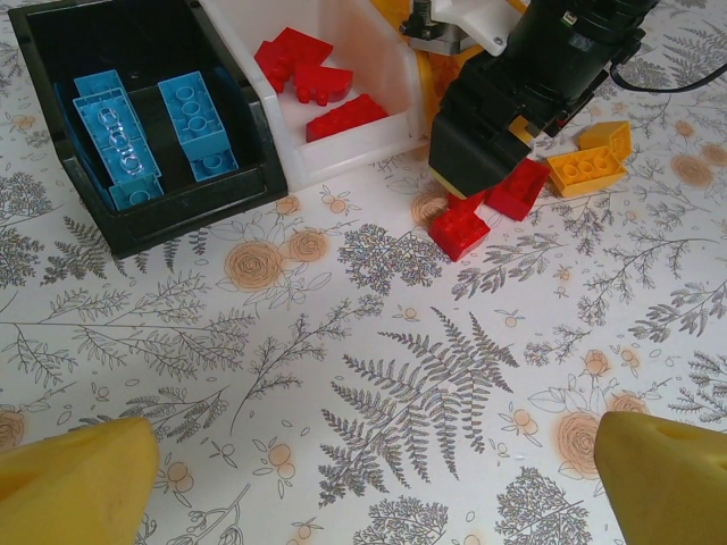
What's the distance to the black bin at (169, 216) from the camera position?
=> 283 mm
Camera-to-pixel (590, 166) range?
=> 371 mm
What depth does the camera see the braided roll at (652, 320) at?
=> Not in the image
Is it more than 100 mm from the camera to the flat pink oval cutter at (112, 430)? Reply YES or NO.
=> Flat pink oval cutter not visible
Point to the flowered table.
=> (341, 341)
